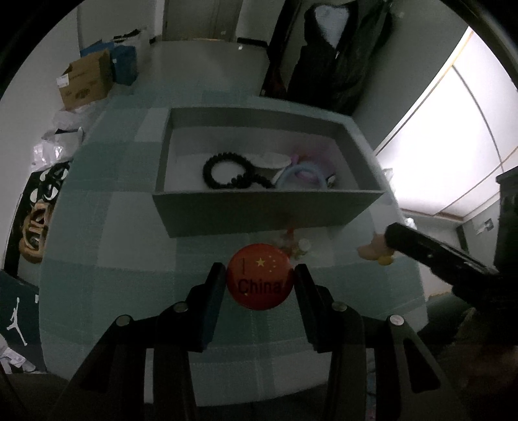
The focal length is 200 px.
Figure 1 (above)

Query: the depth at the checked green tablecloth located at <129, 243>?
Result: 14.1 cm
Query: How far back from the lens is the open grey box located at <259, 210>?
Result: 13.9 cm
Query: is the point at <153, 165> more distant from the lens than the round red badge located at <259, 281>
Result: yes
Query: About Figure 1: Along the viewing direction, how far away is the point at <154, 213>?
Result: 15.9 cm
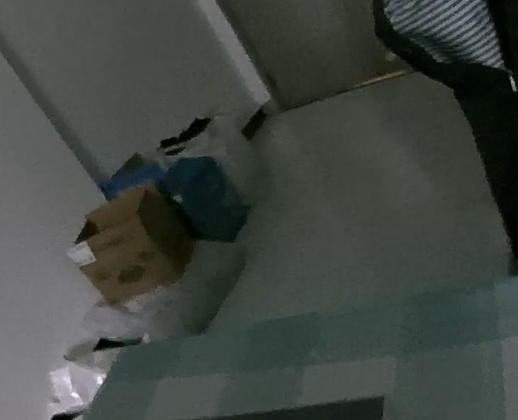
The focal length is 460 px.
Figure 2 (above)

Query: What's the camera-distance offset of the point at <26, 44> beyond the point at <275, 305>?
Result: 19.1 cm
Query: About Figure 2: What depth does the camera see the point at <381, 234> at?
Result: 117.6 cm
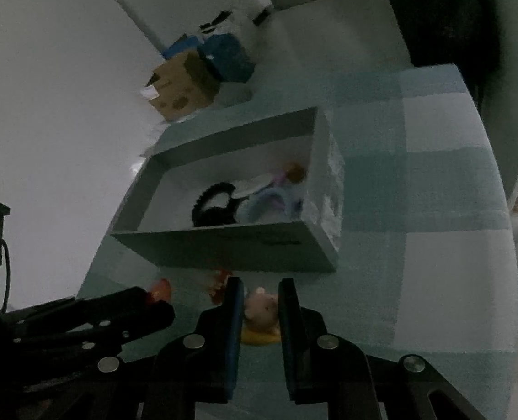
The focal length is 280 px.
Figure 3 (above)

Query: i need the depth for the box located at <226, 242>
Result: 17.3 cm
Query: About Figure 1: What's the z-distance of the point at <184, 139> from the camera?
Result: 17.4 cm
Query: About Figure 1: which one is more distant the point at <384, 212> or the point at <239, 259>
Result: the point at <384, 212>
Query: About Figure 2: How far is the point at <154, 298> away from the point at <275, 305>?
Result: 32.4 cm
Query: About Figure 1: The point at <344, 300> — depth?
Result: 16.1 cm
